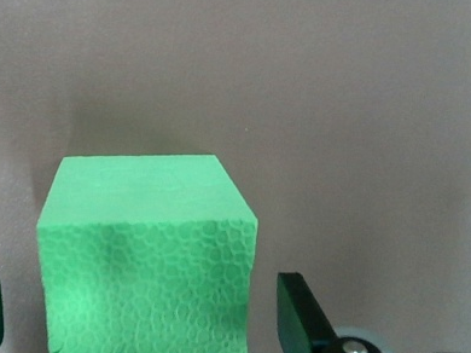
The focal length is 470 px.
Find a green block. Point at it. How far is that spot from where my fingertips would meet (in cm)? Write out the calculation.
Where the fingertips would meet: pixel (140, 282), depth ≈ 16.4 cm
Green block: pixel (147, 237), depth ≈ 12.2 cm
Ahead = object depth − fingertip depth = 12.2 − 16.4 = -4.2 cm
Right of the fingertips ≈ 0.5 cm
Down from the fingertips ≈ -2.7 cm
Total distance = √(ahead² + right² + down²) = √((-4.2)² + 0.5² + (-2.7)²) = 5.0 cm
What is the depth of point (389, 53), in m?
0.183
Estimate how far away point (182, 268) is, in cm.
12.5
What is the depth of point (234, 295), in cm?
12.7
